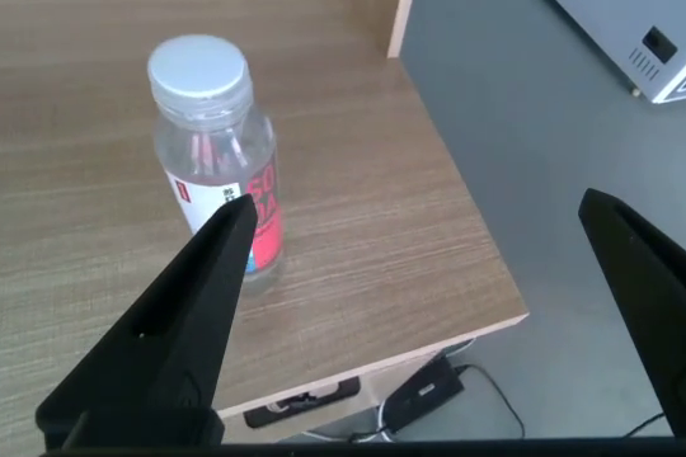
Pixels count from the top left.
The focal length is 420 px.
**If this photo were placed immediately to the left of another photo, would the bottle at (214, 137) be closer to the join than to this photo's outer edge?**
no

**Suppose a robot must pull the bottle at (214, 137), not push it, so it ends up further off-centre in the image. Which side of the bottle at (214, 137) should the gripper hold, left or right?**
left

